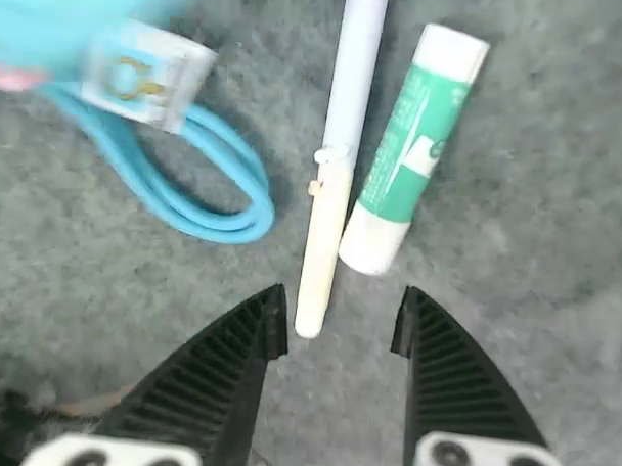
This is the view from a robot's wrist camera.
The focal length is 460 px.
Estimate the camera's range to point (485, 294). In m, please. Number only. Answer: 0.184
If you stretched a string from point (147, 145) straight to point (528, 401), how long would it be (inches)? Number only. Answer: 7.6
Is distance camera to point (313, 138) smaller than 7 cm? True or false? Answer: False.
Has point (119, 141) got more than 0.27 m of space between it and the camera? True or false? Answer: False.
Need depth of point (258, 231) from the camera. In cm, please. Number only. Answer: 17.1
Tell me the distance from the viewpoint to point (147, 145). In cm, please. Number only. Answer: 16.5
